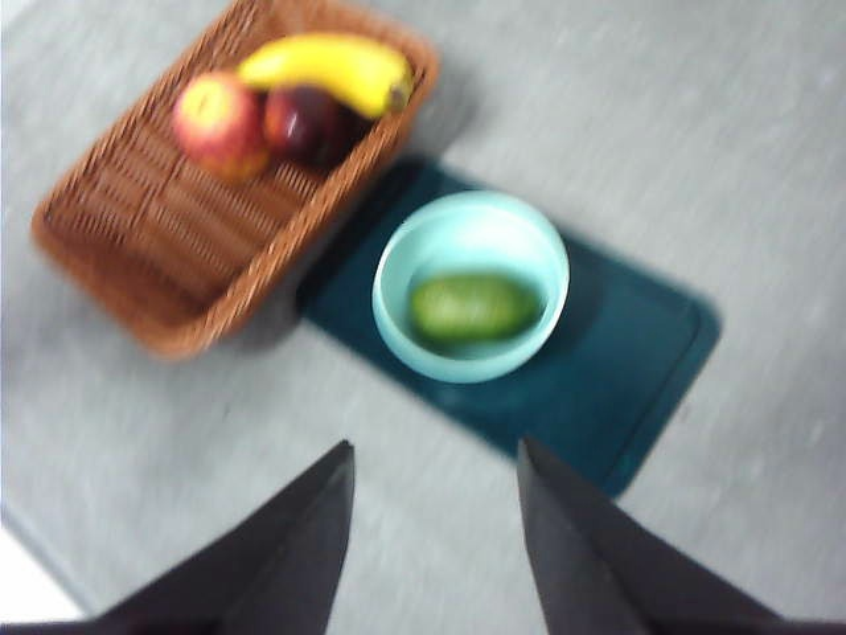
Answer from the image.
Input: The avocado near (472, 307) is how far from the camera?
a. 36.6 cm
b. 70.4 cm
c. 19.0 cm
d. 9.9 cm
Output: a
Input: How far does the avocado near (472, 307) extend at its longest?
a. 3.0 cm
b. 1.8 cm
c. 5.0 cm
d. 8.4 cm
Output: d
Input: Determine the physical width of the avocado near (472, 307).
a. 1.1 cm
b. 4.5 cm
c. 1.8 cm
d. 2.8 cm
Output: b
